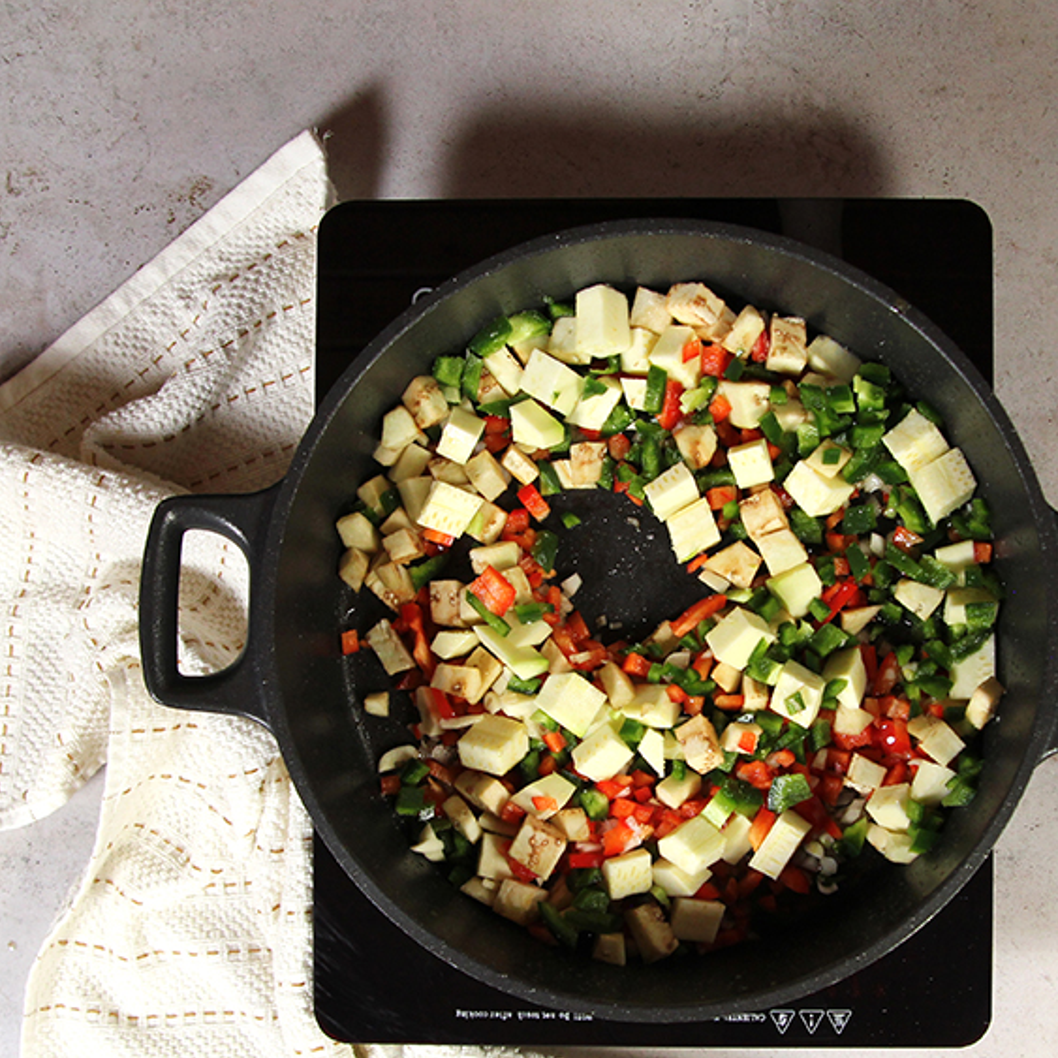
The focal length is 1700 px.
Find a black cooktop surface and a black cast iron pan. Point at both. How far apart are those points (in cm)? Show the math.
Black cooktop surface: at (352, 923), depth ~ 71.4 cm
Black cast iron pan: at (645, 591), depth ~ 71.7 cm
Gap across the image ~ 18.6 cm
Depth gap = 71.7 - 71.4 = 0.3 cm
Distance = sqrt(gap across the image**2 + depth gap**2) = sqrt(18.6**2 + 0.3**2) = 18.6 cm
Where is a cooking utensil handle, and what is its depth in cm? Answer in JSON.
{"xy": [168, 606], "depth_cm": 63.0}
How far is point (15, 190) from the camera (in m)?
0.781
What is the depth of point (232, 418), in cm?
75.9
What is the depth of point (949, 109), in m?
0.774
